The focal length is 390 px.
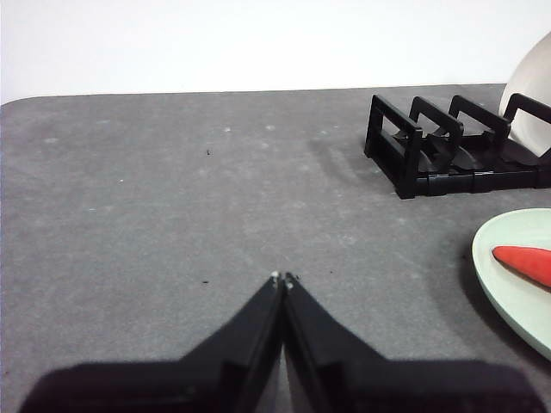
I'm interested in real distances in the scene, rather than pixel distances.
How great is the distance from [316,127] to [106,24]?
397mm

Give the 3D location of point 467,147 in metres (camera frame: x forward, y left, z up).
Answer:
(0.521, -0.247, 0.079)

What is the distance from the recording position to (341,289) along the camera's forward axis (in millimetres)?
303

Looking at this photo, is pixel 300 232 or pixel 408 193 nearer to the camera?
pixel 300 232

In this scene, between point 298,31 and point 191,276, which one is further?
point 298,31

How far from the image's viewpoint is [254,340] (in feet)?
0.28

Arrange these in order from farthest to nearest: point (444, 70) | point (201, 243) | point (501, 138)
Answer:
point (444, 70) → point (501, 138) → point (201, 243)

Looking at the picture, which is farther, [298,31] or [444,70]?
[444,70]

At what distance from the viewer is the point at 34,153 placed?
500mm

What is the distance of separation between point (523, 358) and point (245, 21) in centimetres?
65.0

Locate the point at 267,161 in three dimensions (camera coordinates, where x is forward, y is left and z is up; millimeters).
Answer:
(494, 19, 58)

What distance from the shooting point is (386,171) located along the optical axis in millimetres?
469

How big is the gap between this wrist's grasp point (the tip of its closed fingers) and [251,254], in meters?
0.21

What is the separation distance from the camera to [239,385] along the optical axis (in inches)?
2.67

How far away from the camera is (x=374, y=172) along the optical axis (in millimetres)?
473

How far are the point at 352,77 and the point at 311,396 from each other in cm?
77.4

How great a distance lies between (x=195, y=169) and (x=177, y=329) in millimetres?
240

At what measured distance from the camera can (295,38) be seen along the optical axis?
0.72 meters

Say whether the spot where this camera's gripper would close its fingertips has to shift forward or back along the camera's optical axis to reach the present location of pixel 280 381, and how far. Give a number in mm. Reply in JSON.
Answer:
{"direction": "forward", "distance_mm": 105}

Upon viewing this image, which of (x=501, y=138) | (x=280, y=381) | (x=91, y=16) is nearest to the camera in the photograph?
(x=280, y=381)

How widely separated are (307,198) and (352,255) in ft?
0.33

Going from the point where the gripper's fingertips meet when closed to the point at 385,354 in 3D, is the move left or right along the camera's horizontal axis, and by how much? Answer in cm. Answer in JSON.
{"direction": "right", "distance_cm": 6.6}

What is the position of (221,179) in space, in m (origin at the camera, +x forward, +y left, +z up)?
(0.451, 0.070, 0.032)

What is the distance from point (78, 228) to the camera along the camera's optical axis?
36.4cm

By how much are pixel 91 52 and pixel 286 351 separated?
0.72 metres

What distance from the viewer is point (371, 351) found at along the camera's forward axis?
0.270 ft

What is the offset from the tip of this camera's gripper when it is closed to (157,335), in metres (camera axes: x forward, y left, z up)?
(0.132, 0.083, -0.060)
